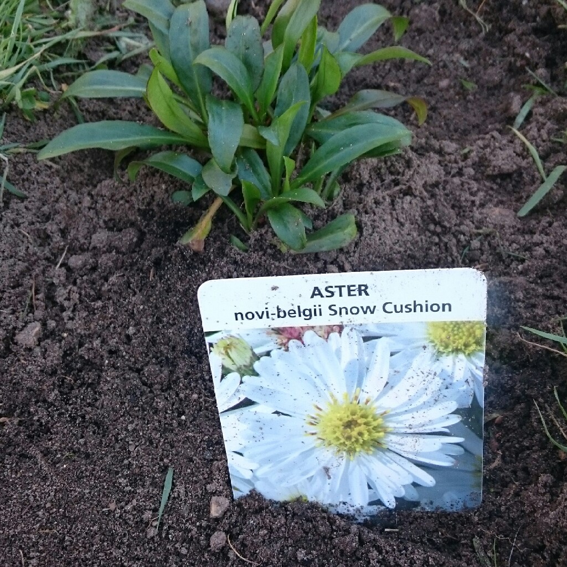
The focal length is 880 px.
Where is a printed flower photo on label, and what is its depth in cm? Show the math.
Location: (354, 415)
Edge pixels: (217, 403), (480, 423)
Size in the image = sqrt((480 - 217)^2 + (423 - 403)^2) = 264 px
Physical size: about 6.9 cm
Distance from the camera = focal length * physical size / size in the image = 880 * 6.9 / 264 = 23.0 cm
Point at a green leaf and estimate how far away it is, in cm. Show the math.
Location: (109, 137)
Edge pixels: (37, 154), (186, 138)
Size in the image = sqrt((186 - 37)^2 + (154 - 138)^2) = 150 px
Physical size: about 4.1 cm
Distance from the camera = focal length * physical size / size in the image = 880 * 4.1 / 150 = 24.1 cm
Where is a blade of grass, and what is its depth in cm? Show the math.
Location: (165, 493)
Edge pixels: (157, 528), (171, 468)
Size in the image = sqrt((171 - 157)^2 + (528 - 468)^2) = 62 px
Physical size: about 1.7 cm
Distance from the camera = focal length * physical size / size in the image = 880 * 1.7 / 62 = 24.1 cm
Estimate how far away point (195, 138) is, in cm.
25.0
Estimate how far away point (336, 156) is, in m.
0.237
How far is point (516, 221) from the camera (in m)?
0.251
